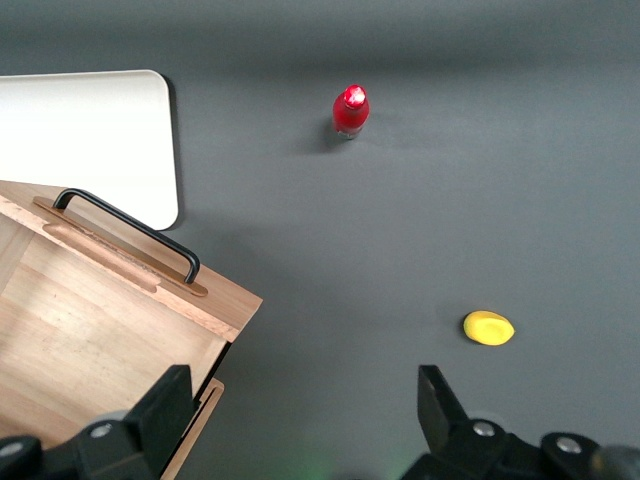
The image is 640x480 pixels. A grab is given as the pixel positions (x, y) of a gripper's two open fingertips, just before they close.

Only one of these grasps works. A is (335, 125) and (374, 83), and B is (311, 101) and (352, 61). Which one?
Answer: A

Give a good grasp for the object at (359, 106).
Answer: [[331, 91], [371, 120]]

